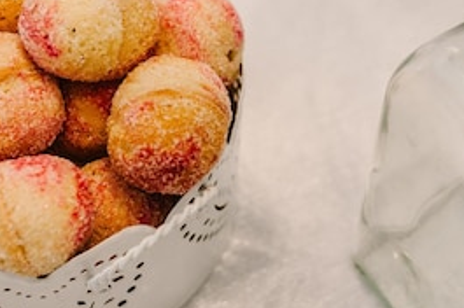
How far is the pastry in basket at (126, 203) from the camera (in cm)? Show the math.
Endpoints: (92, 204), (171, 204)
True size ≈ 4.4 cm
Apparent size = 171 - 92 = 79 px
Focal length ≈ 1030 px
Depth = focal length × true size / apparent size = 1030 × 4.4 / 79 = 57.4 cm
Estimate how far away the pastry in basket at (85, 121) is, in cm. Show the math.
Endpoints: (96, 82), (83, 162)
True size ≈ 4.6 cm
Apparent size = √((96 - 83)² + (162 - 82)²) = 81 px
Depth = focal length × true size / apparent size = 1030 × 4.6 / 81 = 58.5 cm
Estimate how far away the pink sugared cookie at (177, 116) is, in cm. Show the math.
Endpoints: (169, 54), (169, 195)
True size ≈ 7.5 cm
Apparent size = 195 - 54 = 141 px
Depth = focal length × true size / apparent size = 1030 × 7.5 / 141 = 54.8 cm
